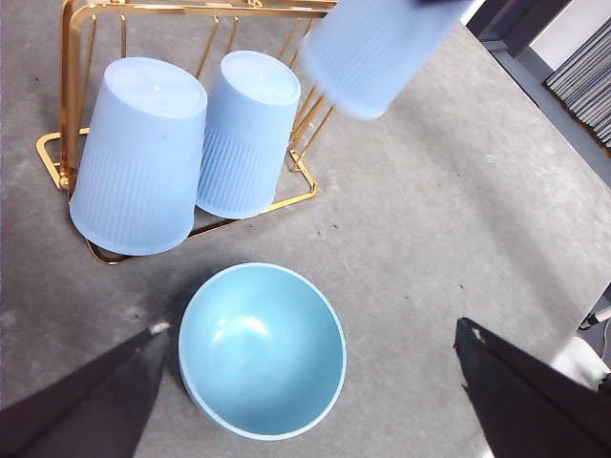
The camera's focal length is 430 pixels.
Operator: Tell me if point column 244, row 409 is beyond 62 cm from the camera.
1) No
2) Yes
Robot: 1
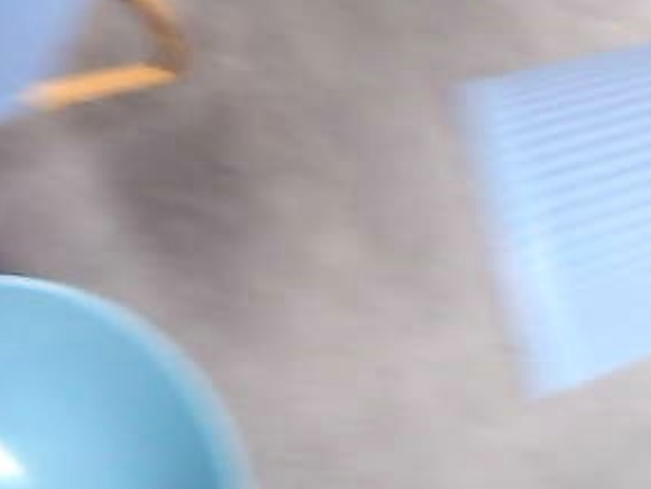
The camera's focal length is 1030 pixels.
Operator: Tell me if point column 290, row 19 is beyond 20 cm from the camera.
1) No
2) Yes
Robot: 2
